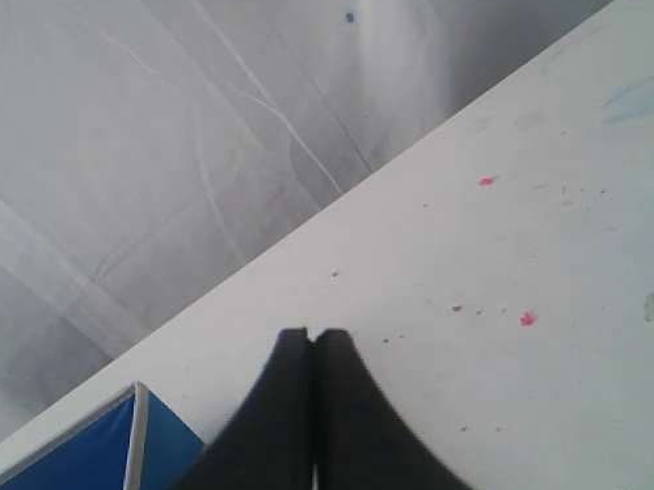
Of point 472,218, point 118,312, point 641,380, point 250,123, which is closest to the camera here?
point 641,380

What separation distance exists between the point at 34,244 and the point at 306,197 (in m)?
0.33

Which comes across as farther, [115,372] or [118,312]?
[118,312]

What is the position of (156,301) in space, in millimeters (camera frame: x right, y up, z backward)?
(-217, -72, -822)

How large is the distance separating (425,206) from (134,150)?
1.121 feet

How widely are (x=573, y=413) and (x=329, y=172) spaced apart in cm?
48.0

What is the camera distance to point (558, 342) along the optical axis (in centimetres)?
43.2

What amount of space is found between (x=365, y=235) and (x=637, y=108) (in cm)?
27.1

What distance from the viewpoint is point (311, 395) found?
3.65 inches

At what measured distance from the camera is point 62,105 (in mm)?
696

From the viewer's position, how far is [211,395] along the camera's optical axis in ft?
1.93

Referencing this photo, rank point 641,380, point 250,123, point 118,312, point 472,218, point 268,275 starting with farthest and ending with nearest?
point 118,312 → point 250,123 → point 268,275 → point 472,218 → point 641,380

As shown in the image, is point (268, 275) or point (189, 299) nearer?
point (268, 275)

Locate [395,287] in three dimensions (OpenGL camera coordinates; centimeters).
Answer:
(5.9, -3.7, -56.4)

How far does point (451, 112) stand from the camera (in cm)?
81.5

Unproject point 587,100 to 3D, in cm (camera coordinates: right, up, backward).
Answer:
(25.1, 14.0, -62.7)

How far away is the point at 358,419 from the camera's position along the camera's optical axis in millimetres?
86

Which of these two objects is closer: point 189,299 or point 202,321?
point 202,321

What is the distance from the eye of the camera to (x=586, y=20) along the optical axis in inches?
29.60

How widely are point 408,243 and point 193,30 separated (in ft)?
1.10

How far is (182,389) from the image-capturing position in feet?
2.03

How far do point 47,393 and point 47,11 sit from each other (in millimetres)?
473

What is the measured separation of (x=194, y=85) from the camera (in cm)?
71.8
